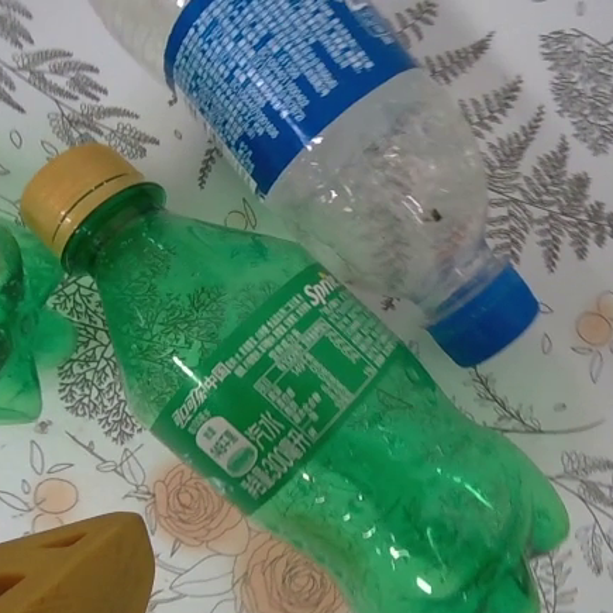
(1) The yellow cap @ 81,195 left of the gripper?
Solution: yes
(2) How far in front of the tool tip does the yellow cap @ 81,195 sit along the approach axis, ignoring sideways offset (mm)? Just the number.
Solution: 64
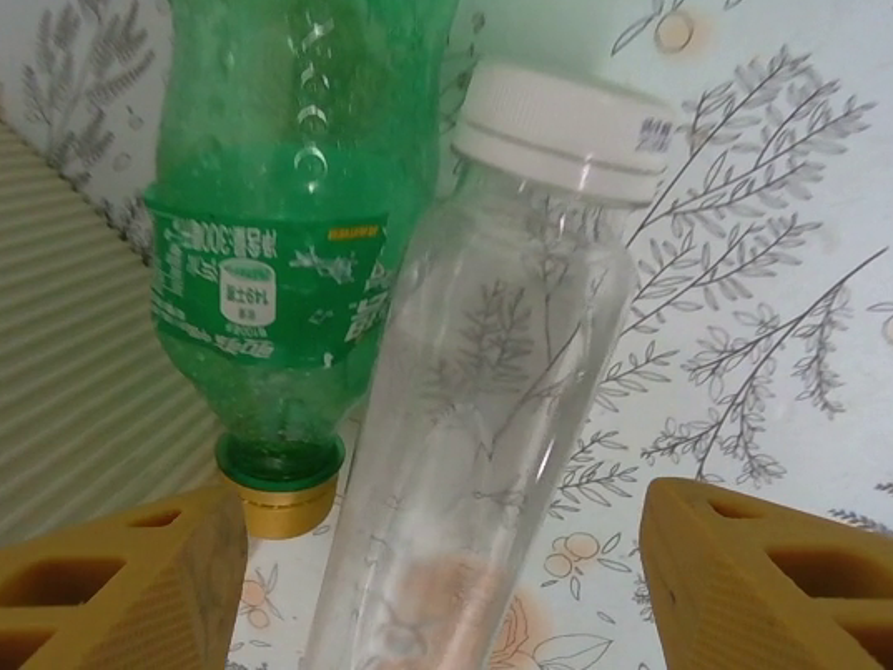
(3) The green bottle @ 305,153 left of the gripper?
Solution: yes
(4) How far in front of the tool tip does the green bottle @ 305,153 sit along the approach axis, ignoring sideways offset (mm)? Just the number.
Solution: 48
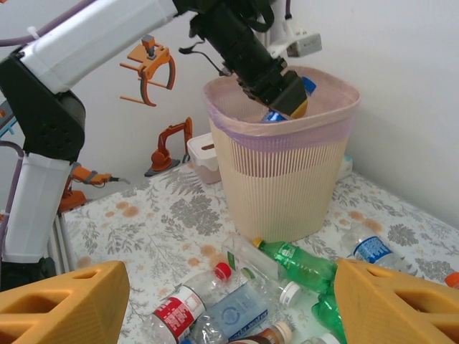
(5) The bin @ 283,173 left of the gripper?
Solution: no
(6) How far in front of the tool tip does the bin @ 283,173 sit along the approach axis, ignoring sideways offset (mm)? Just the number.
Solution: 350
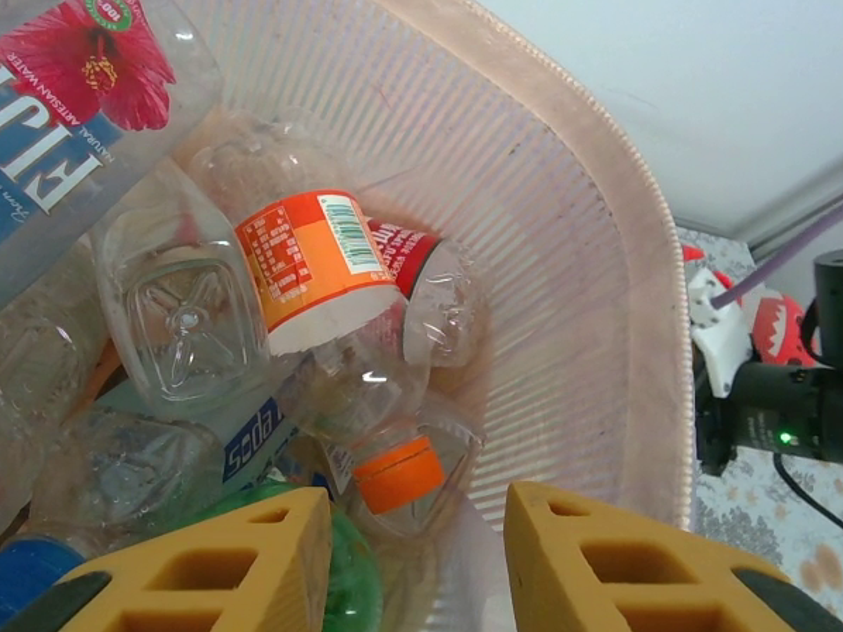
(7) The orange label @ 309,270 left of the gripper?
Solution: yes
(8) How far in front of the tool tip does the red flower label @ 61,122 sit along the approach axis, ignoring sideways offset (mm)? Just the number.
Solution: 84
